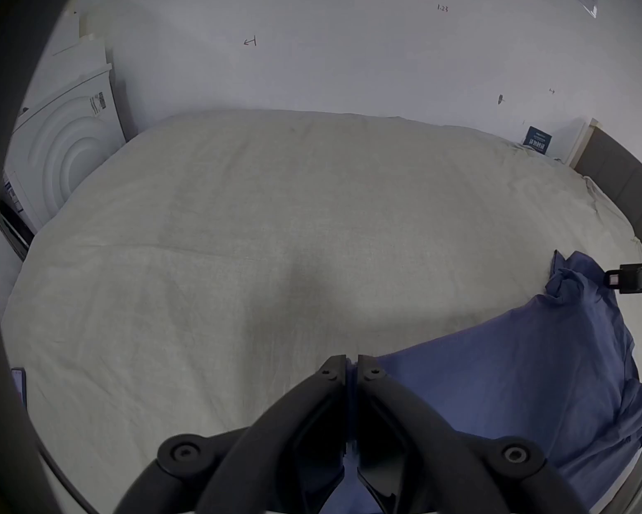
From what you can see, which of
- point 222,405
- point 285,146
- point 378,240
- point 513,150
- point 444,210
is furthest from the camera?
point 513,150

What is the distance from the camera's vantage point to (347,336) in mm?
227

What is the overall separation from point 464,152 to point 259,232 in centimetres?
60.5

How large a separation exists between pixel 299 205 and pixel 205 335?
22.4 cm

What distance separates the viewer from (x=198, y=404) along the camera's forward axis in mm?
178

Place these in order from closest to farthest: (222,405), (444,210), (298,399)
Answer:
(298,399)
(222,405)
(444,210)

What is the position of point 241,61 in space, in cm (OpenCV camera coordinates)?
(-31.6, -70.1, 63.1)

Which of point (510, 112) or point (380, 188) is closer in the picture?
point (380, 188)

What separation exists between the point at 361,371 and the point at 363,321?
15.1 centimetres

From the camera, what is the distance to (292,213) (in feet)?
1.114

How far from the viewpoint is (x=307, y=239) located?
30.7 centimetres

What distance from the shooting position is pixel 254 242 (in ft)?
0.988

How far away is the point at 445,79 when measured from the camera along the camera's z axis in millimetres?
619

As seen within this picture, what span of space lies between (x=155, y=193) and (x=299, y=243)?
319 millimetres

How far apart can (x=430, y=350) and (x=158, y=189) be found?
1.685 ft

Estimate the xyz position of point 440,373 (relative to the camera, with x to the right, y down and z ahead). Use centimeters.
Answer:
(11.2, 11.3, 18.7)

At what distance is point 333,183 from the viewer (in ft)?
1.297

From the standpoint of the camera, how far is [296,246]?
0.978 feet

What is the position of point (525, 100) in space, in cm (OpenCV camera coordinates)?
(84.7, -68.5, 58.3)

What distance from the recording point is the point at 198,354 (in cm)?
20.9

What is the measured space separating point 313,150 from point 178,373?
0.470 m

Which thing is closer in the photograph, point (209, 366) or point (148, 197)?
point (209, 366)

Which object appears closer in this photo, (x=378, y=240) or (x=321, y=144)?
(x=378, y=240)
